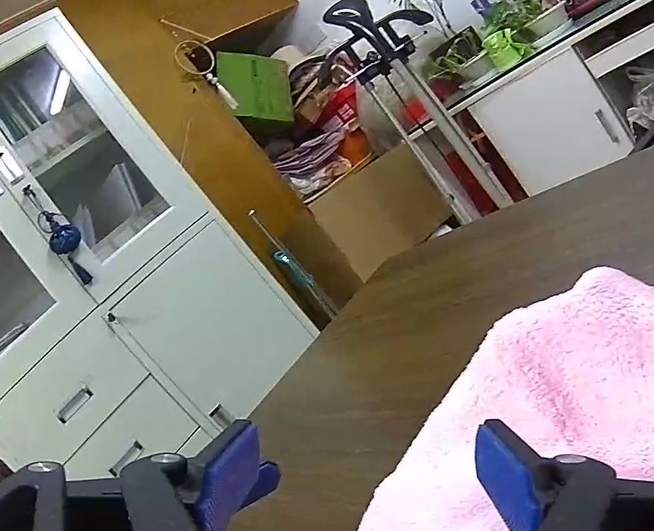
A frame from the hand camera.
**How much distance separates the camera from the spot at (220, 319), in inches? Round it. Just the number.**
55

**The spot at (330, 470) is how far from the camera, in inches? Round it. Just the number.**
16

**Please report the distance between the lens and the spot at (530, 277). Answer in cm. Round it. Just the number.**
46

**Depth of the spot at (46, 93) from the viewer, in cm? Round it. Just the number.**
131

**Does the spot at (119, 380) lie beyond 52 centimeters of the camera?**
yep

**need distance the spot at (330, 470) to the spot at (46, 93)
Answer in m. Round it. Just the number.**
1.33

